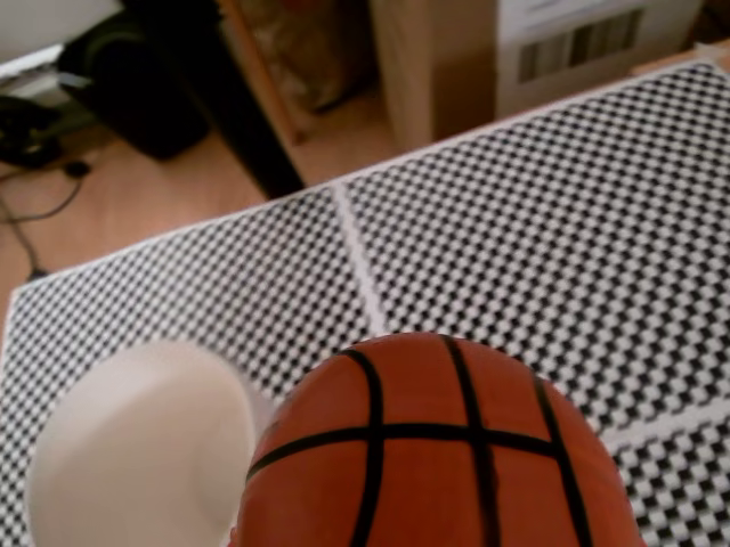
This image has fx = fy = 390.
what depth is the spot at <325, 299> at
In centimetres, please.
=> The spot at <325, 299> sits about 25.1 cm away.
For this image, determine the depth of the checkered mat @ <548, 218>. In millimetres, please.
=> I'd say 245 mm.
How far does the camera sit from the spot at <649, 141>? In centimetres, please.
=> The spot at <649, 141> sits about 25.2 cm away.
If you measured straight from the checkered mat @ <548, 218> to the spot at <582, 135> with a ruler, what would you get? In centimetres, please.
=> Around 6.7 cm, point to point.
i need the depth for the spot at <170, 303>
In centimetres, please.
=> 26.4 cm, roughly.
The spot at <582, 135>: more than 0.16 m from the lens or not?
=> yes
